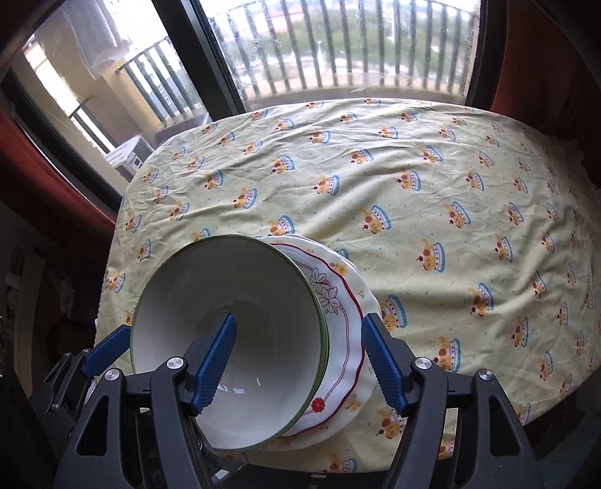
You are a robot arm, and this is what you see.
From where this photo was taken, how far away is the spot at pixel 224,227? 0.304 meters
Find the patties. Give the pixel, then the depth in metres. I'd need a view that shows the patties, and this one doesn't.
Give a pixel on a bowl, and its distance along the optical axis in metres. 269,332, 0.137 meters
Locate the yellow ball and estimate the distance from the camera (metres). I'd need a view that shows the yellow ball, and this one doesn't.
